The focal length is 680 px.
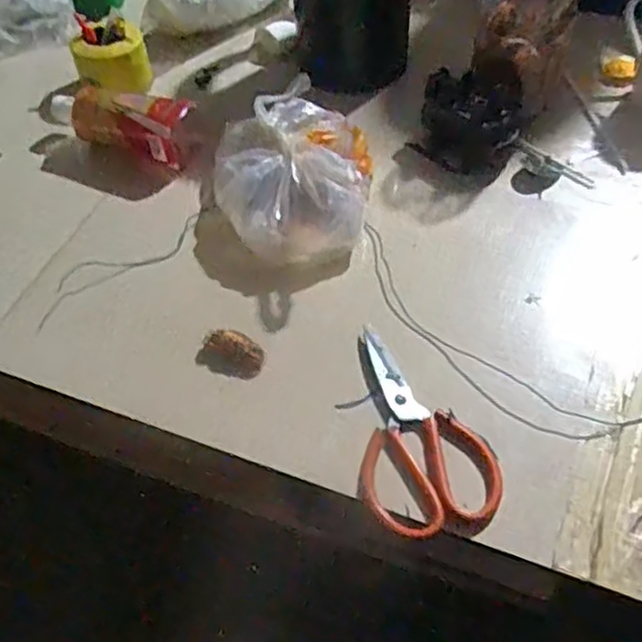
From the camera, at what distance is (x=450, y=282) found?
0.666m

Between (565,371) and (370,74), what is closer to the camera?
(565,371)

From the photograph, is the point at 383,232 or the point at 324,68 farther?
the point at 324,68

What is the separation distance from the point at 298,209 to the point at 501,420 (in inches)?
10.77

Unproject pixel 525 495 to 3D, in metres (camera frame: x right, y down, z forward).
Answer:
(0.161, 0.137, 0.538)

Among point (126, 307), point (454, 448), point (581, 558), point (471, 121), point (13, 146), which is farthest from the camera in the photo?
point (13, 146)

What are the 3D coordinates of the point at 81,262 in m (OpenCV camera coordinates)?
(-0.246, -0.060, 0.705)

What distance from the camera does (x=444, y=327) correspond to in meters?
0.636

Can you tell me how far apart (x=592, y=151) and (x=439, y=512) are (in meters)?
0.458

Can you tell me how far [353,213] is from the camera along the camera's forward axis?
26.44 inches

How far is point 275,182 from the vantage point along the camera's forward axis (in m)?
0.677

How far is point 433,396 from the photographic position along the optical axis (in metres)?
0.587

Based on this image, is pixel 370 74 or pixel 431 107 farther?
pixel 370 74

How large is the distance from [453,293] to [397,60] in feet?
1.210

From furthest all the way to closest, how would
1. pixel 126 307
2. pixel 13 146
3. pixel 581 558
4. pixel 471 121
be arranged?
1. pixel 13 146
2. pixel 471 121
3. pixel 126 307
4. pixel 581 558

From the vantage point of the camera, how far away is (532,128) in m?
0.768

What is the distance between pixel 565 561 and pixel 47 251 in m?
0.569

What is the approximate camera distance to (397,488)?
0.544 m

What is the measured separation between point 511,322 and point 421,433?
0.478 ft

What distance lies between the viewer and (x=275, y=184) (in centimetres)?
67.6

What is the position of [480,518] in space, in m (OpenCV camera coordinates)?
(0.122, 0.151, 0.525)

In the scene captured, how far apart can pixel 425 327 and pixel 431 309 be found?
0.022m

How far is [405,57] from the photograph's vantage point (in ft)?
2.833
